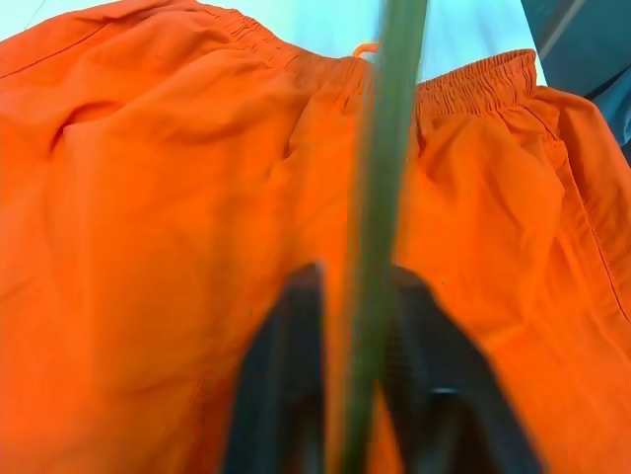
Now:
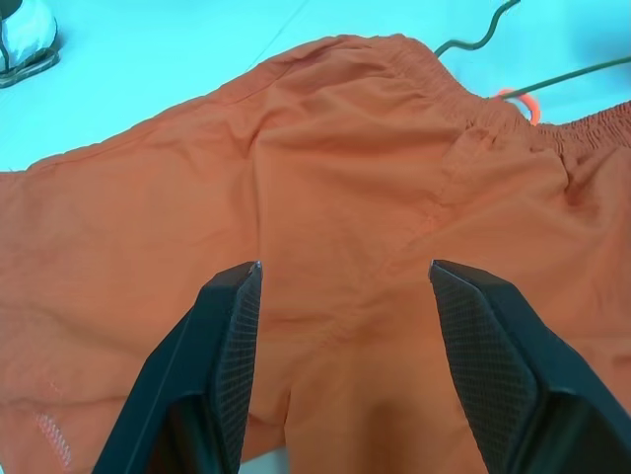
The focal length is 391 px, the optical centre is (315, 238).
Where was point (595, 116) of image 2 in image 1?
[446, 76]
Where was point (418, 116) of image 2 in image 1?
[268, 84]
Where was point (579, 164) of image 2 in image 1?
[434, 128]
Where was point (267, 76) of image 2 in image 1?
[65, 34]
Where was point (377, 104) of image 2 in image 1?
[217, 71]
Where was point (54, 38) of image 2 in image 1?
out of view
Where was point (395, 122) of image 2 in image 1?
[242, 95]
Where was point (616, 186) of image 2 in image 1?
[473, 156]
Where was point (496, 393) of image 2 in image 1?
on the gripper
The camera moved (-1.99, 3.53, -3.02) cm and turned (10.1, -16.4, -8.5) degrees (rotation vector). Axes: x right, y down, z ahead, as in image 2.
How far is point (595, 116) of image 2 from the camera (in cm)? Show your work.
Same point in image 1: (446, 76)
Lens distortion: small
With the camera's turn undone = (446, 76) rotated by (-10.1, 16.4, 8.5) degrees = (597, 165)
Shift in y = 165 - 116 = 49 px
Pixels from centre = 165 - 238 = -73 px
Depth = (focal length × move down - pixels from centre × move ahead) / shift = (391 × 3.53 - (-73) × (-3.02)) / 49 = (1380.23 - 220.46) / 49 = 1159.77 / 49 = 23.7 cm
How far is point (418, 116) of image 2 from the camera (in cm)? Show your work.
Same point in image 1: (268, 84)
Lens distortion: small
With the camera's turn undone = (268, 84) rotated by (-10.1, 16.4, 8.5) degrees = (398, 161)
Shift in y = 161 - 116 = 45 px
Pixels from centre = 161 - 238 = -77 px
Depth = (focal length × move down - pixels from centre × move ahead) / shift = (391 × 3.53 - (-77) × (-3.02)) / 45 = (1380.23 - 232.54) / 45 = 1147.69 / 45 = 25.5 cm
